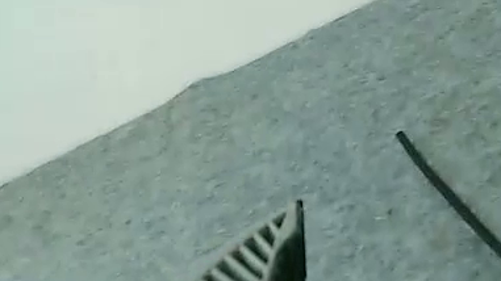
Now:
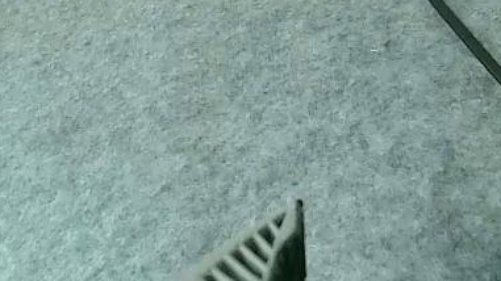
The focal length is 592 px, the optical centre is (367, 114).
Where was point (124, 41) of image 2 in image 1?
[160, 219]
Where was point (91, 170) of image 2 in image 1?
out of view
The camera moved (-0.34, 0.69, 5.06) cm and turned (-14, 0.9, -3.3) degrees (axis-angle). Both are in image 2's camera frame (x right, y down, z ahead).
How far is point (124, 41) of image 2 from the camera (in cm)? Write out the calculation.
In image 1: (160, 219)
Lens distortion: small
Without the rotation = (160, 219) rotated by (14, -0.9, 3.3) degrees = (150, 61)
Parallax in x = 150 - 124 = 26 px
Pixels from centre = 150 - 367 = -217 px
Depth = (focal length · move right - pixels from centre · move ahead) / parallax = (592 · (-0.34) - (-217) · 5.06) / 26 = (-201.28 - (-1098.02)) / 26 = 896.74 / 26 = 34.5 cm
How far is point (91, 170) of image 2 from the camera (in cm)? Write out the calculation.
In image 1: out of view, so can't triangulate
Depth ≈ 29.7 cm
